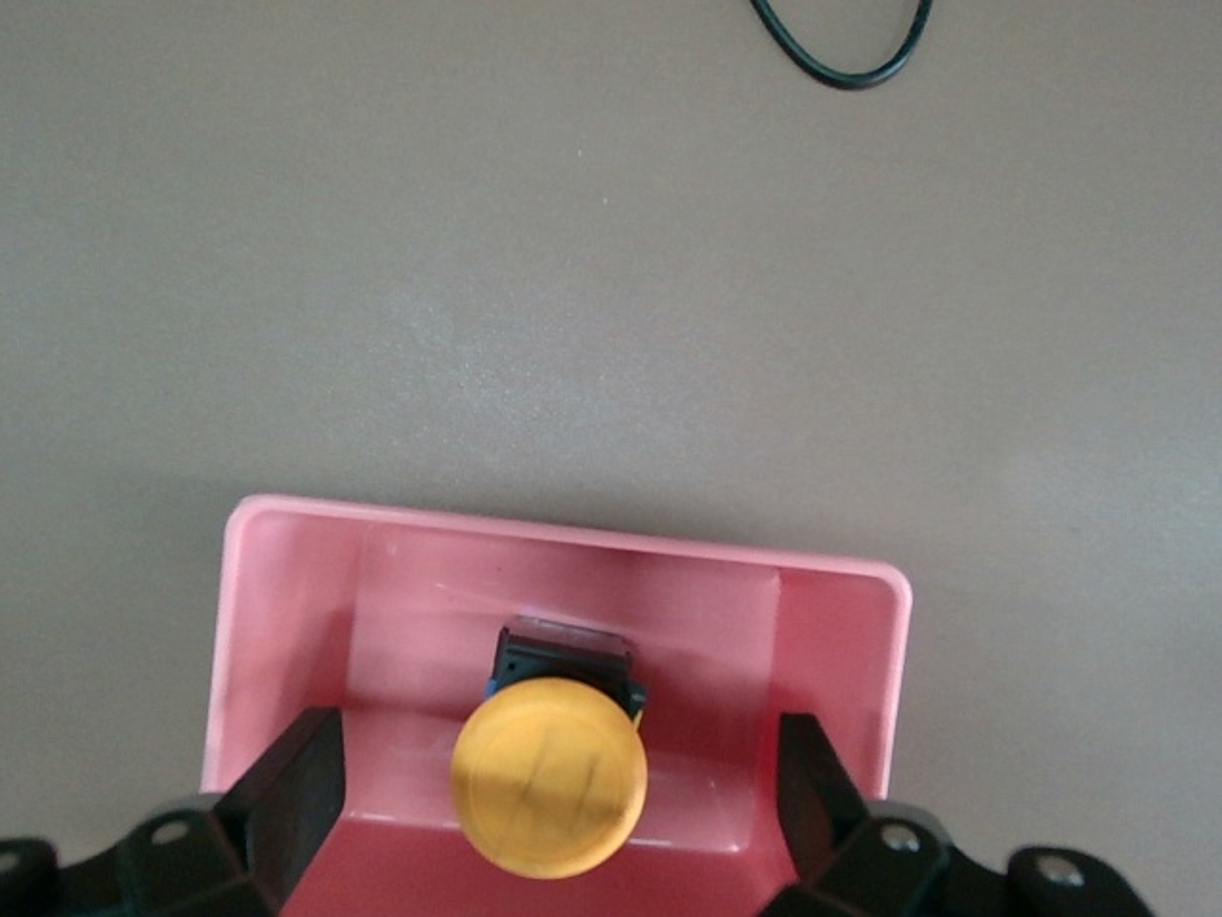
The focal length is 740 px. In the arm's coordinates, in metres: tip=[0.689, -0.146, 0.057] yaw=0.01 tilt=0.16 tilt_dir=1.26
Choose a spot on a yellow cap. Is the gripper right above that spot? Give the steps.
Yellow cap: pixel (548, 774)
Where the gripper would land: (567, 730)
Error right in the image ≈ -0.003 m
Error up in the image ≈ -0.002 m
Image right, in the arm's axes = (cos(yaw), sin(yaw)) = (cos(0.01), sin(0.01)) = (1.000, 0.010)
Image up, in the arm's axes = (-sin(yaw), cos(yaw)) = (-0.010, 1.000)
Move = error right × image right + error up × image up = -0.003 × (1.000, 0.010) + (-0.002) × (-0.010, 1.000) = (-0.003, -0.002) m
New position = tip + move = (0.689, -0.146) + (-0.003, -0.002) = (0.686, -0.148) m
Distance to move = √((-0.003)² + (-0.002)²) = 0.004 m
Lined up (within 0.02 m)? 0.004 < 0.02, so yes
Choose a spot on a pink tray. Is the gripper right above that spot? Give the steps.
Pink tray: pixel (363, 610)
Where the gripper would land: (567, 730)
Error right in the image ≈ -0.061 m
Error up in the image ≈ 0.019 m
Image right, in the arm's axes = (cos(yaw), sin(yaw)) = (cos(0.01), sin(0.01)) = (1.000, 0.010)
Image up, in the arm's axes = (-sin(yaw), cos(yaw)) = (-0.010, 1.000)
Move = error right × image right + error up × image up = -0.061 × (1.000, 0.010) + 0.019 × (-0.010, 1.000) = (-0.061, 0.018) m
New position = tip + move = (0.689, -0.146) + (-0.061, 0.018) = (0.628, -0.128) m
Distance to move = √((-0.061)² + 0.018²) = 0.064 m
Lined up (within 0.02 m)? 0.064 ≥ 0.02, so no
